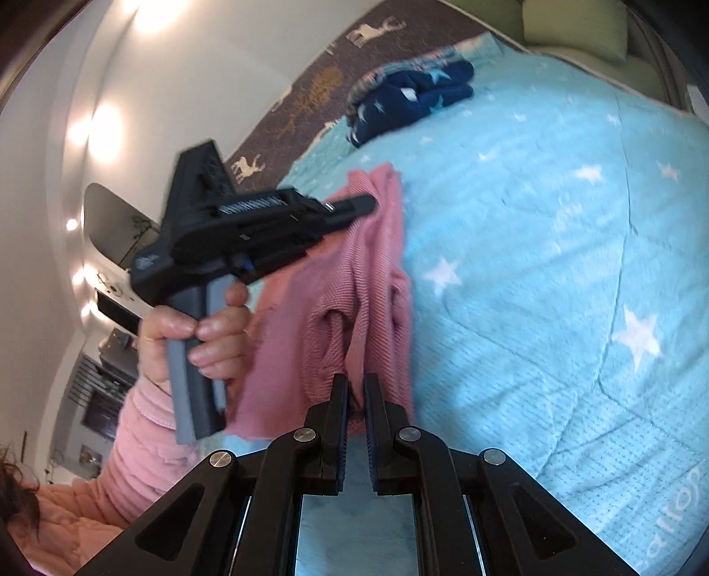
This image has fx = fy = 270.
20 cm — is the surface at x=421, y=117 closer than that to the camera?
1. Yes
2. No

2

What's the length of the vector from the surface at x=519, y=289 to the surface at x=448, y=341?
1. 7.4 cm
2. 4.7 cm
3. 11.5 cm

2

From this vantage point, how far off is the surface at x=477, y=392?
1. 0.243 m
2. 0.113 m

2

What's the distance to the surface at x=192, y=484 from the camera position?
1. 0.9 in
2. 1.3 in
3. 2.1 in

3

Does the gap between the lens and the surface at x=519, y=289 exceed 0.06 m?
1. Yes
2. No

1

